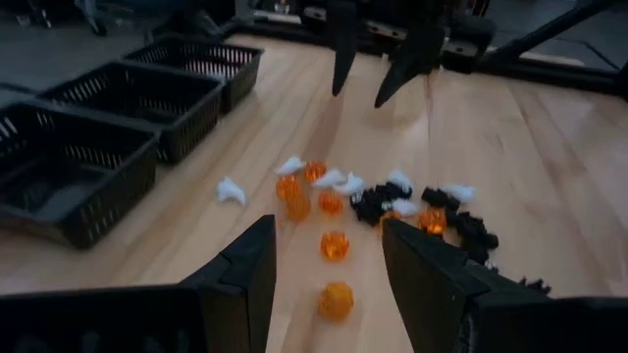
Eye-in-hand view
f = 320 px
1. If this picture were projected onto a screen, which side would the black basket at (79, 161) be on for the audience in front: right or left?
left
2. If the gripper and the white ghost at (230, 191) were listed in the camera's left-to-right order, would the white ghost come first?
yes
